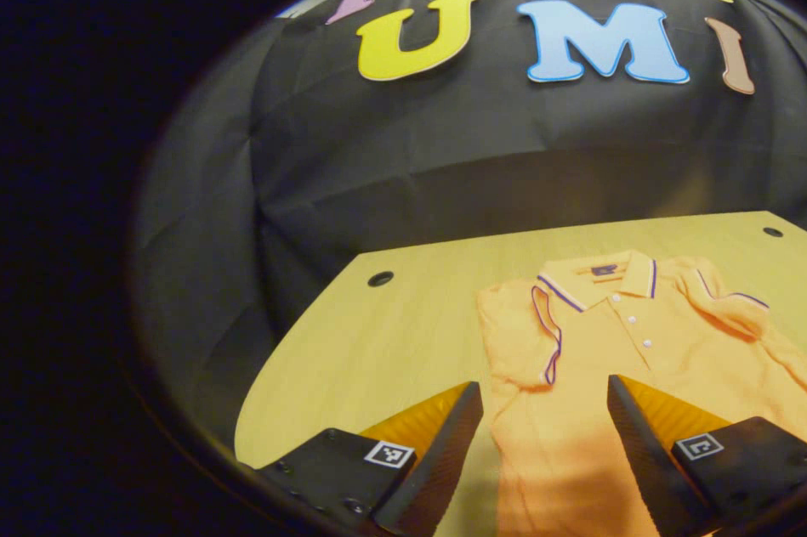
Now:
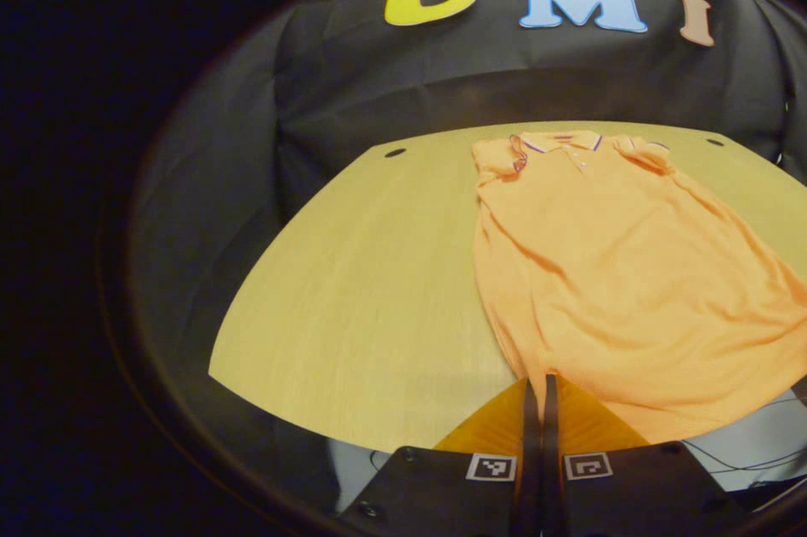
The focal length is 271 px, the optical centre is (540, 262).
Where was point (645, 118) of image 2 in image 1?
[691, 206]
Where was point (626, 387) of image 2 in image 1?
out of view
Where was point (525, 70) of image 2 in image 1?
[540, 153]
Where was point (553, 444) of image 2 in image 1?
on the gripper
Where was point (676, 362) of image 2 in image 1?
out of view
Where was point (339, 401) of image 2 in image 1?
out of view
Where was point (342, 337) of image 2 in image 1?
out of view
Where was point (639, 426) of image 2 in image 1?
out of view
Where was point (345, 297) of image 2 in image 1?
out of view
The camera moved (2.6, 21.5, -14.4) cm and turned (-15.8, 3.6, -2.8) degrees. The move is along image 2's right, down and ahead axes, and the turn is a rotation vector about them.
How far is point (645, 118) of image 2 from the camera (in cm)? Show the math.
Match in image 1: (691, 206)
Lens distortion: too large to triangulate
Depth by eye ≈ 70.4 cm
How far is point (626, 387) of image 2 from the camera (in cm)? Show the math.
Match in image 1: out of view, so can't triangulate
Depth by eye ≈ 16.5 cm
